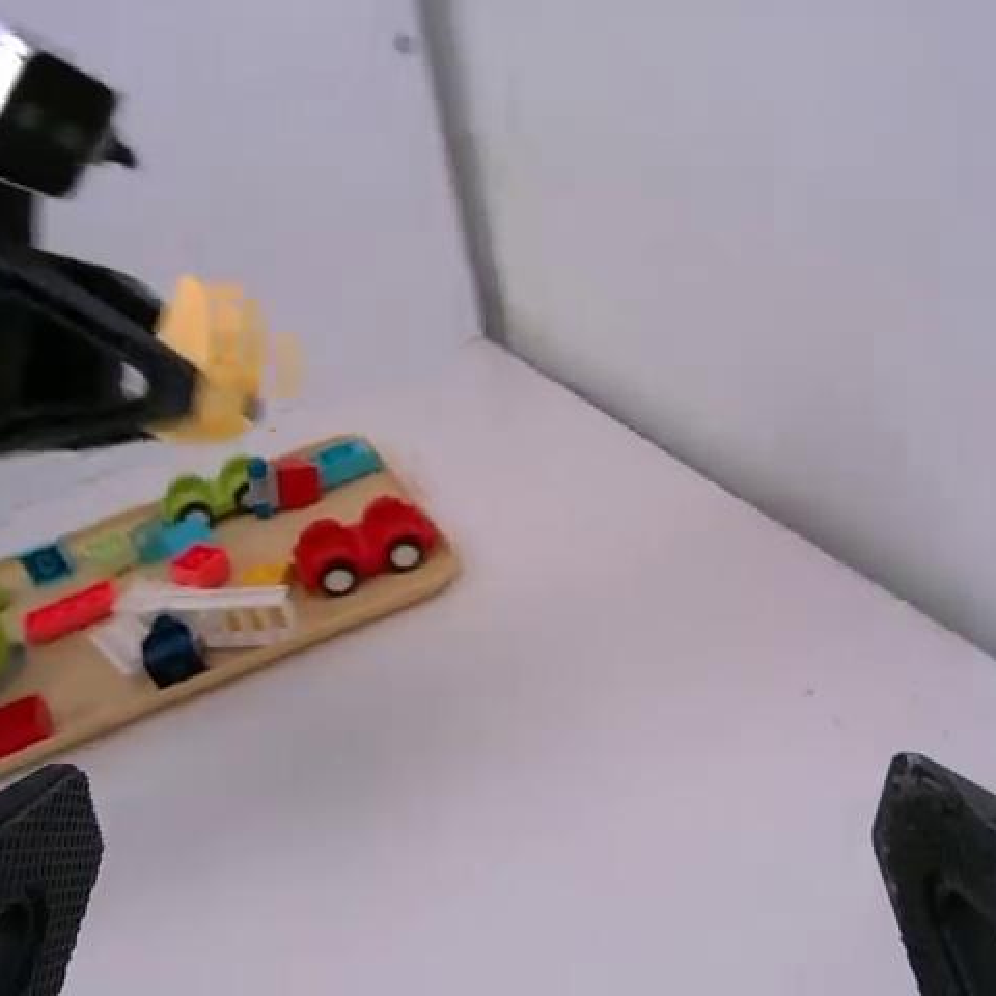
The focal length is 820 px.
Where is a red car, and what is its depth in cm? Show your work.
Position in the image: (395, 538)
Endpoints: (297, 570), (429, 520)
Apparent size = √((429 - 297)² + (570 - 520)²) = 141 px
Real size ≈ 9.7 cm
Distance = focal length · real size / apparent size = 820 · 9.7 / 141 = 56.4 cm
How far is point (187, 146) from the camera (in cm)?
72.4
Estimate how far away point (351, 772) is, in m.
0.431
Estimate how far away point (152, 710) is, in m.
0.496
